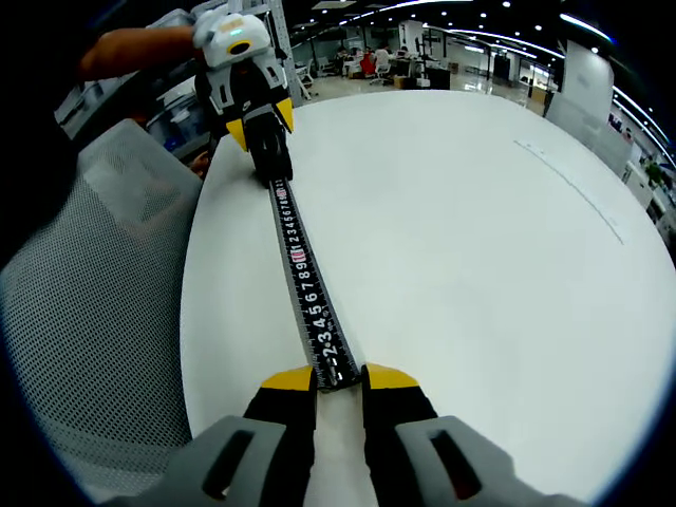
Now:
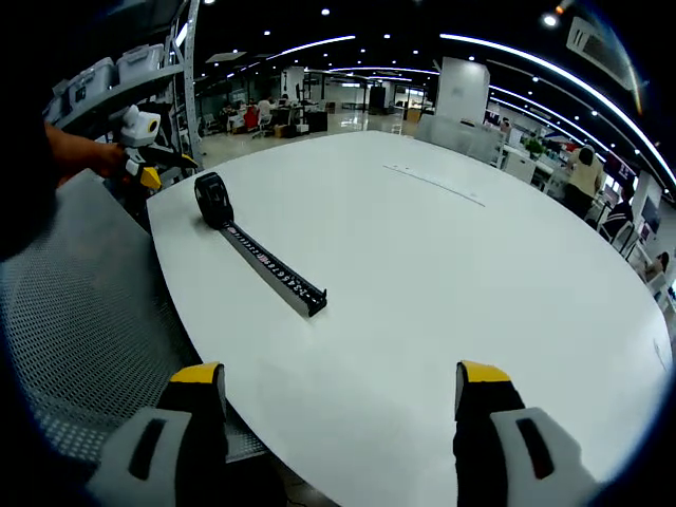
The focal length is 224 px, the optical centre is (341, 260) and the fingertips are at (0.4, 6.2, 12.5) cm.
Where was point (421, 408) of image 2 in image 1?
out of view
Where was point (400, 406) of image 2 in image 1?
out of view
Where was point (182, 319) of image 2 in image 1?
[181, 307]
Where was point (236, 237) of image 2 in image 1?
[280, 205]
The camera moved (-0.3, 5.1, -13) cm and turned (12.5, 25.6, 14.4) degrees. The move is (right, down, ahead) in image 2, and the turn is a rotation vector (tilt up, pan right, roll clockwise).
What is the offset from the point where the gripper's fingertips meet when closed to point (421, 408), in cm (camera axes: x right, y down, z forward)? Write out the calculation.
Match in image 1: out of view, so can't triangulate
Estimated depth ≈ 15.0 cm
Right of the camera ≈ 6.8 cm
Down from the camera ≈ 12.5 cm
Offset = (right, down, depth) - fingertips = (6.8, 12.5, 15.0) - (0.4, 6.2, 12.5) = (6.4, 6.3, 2.5) cm
Would closing now pinch that exact spot? no
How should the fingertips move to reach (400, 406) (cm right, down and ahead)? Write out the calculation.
Match in image 1: out of view, so can't triangulate
Estimated depth ≈ 15.3 cm
Right of the camera ≈ 4.9 cm
Down from the camera ≈ 12.1 cm
Offset = (right, down, depth) - fingertips = (4.9, 12.1, 15.3) - (0.4, 6.2, 12.5) = (4.5, 5.9, 2.8) cm
Would closing now pinch that exact spot? no
